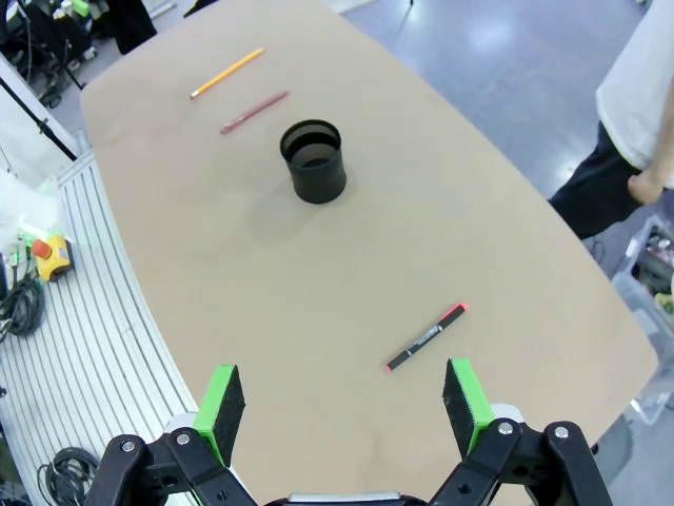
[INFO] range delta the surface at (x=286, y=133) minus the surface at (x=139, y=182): -0.115 m.
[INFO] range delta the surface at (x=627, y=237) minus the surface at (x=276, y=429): 0.952 m.
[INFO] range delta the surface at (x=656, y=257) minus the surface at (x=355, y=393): 0.681 m.
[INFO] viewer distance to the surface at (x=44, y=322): 0.693 m.
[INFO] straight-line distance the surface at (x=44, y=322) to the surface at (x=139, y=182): 0.432 m.
